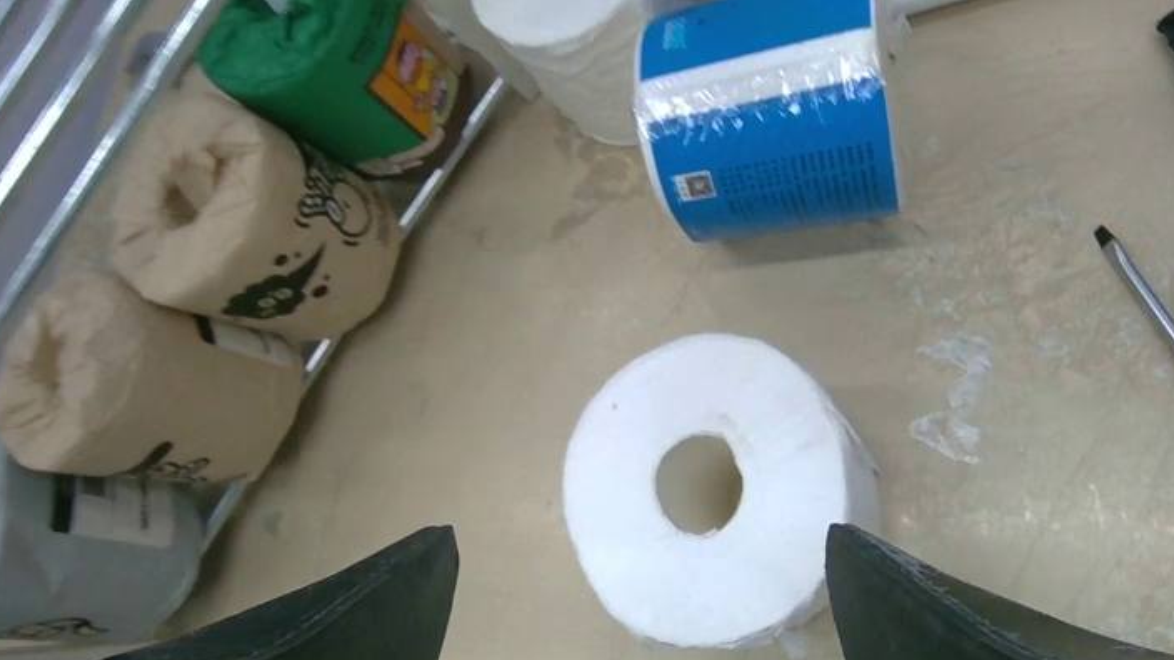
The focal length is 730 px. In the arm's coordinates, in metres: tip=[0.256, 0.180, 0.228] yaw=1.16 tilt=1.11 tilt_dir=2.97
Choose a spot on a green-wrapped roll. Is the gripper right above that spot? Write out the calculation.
Green-wrapped roll: at (326, 52)
Spot straight below the gripper: (780, 557)
Gap right in the image ≈ -0.198 m
Gap up in the image ≈ 0.244 m
Image right, in the arm's axes = (cos(yaw), sin(yaw)) = (cos(1.16), sin(1.16)) = (0.399, 0.917)
Image up, in the arm's axes = (-sin(yaw), cos(yaw)) = (-0.917, 0.399)
Move = gap right × image right + gap up × image up = -0.198 × (0.399, 0.917) + 0.244 × (-0.917, 0.399) = (-0.303, -0.084) m
New position = tip + move = (0.256, 0.180) + (-0.303, -0.084) = (-0.047, 0.096) m
Distance to move = √((-0.303)² + (-0.084)²) = 0.314 m
Lined up (within 0.02 m)? 0.314 ≥ 0.02, so no
